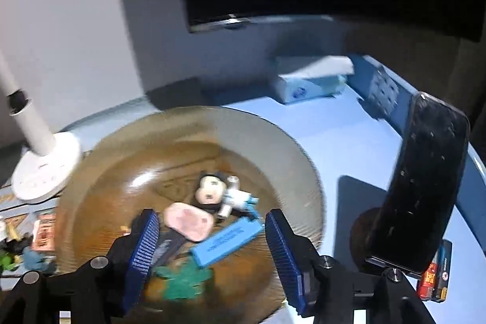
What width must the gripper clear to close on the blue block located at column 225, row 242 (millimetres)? roughly 25 mm
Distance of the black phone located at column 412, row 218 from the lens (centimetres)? roughly 15.4 cm
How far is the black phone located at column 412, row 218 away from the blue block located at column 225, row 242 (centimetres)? roughly 18.5 cm
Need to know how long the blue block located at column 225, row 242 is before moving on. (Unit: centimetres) roughly 7.6 cm
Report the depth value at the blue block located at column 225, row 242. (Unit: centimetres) roughly 23.5 cm
